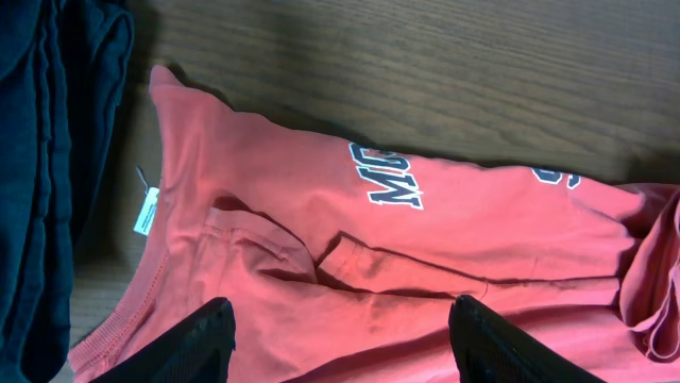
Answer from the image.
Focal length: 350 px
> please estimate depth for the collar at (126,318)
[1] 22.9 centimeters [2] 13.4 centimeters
1
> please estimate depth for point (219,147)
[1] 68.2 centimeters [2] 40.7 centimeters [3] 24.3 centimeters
3
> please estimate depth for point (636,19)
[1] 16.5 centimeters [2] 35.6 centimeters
2
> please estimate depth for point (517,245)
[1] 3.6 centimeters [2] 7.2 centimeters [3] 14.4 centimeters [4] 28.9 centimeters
4
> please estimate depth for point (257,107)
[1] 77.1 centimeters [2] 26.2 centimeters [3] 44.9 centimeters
2
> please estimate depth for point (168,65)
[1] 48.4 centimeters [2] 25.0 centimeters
2
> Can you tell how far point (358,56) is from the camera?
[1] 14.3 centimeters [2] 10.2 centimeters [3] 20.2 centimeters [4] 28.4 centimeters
4
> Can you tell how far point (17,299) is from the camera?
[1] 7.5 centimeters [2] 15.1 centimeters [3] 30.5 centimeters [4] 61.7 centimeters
2
